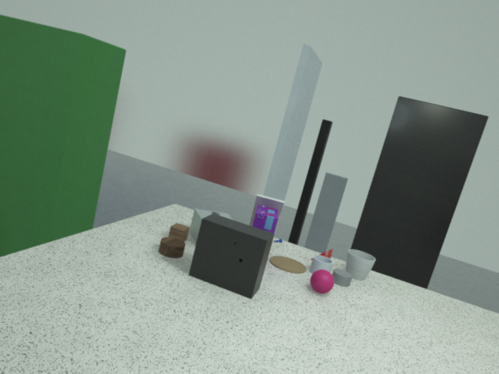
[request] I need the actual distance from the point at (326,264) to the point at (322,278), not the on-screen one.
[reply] approximately 12.3 centimetres
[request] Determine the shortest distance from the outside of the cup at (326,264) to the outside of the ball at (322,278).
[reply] approximately 7.1 centimetres
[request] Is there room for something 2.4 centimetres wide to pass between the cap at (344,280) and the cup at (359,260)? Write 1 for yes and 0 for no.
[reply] 1
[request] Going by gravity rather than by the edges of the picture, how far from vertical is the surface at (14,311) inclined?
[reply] approximately 90 degrees
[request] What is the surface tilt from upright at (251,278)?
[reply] approximately 0 degrees
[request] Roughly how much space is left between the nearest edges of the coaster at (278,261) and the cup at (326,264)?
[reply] approximately 0.9 centimetres
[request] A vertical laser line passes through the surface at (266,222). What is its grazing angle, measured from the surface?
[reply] approximately 0 degrees
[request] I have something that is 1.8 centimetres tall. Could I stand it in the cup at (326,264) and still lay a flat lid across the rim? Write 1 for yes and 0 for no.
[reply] 1
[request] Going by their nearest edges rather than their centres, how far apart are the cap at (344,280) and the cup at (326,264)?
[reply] approximately 0.6 centimetres
